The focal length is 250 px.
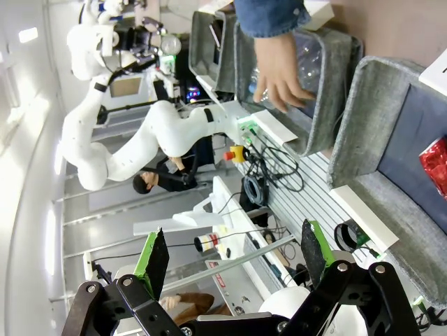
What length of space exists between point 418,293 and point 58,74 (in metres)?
5.49

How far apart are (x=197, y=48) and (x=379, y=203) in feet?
2.49

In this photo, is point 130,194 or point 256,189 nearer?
point 256,189

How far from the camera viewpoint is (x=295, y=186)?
87.7 centimetres

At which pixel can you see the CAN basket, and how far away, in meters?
(370,97), 0.319 meters

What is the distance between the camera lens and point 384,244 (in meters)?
0.29

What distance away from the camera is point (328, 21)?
0.39 metres

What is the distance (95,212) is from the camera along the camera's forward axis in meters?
3.31

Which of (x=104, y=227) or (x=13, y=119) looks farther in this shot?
(x=104, y=227)

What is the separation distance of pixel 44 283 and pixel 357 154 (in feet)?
10.31

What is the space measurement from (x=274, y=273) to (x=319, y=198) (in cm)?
36.0

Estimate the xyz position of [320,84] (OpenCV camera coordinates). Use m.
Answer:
(0.145, -0.131, 0.346)

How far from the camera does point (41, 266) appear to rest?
7.438 feet

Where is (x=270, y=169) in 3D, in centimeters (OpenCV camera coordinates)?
(18.3, -1.4, 97.7)

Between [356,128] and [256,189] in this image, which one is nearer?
[356,128]

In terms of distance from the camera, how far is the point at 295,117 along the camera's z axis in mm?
550

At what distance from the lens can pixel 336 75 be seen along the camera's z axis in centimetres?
34.6

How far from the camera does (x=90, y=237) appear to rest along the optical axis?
2.99 meters
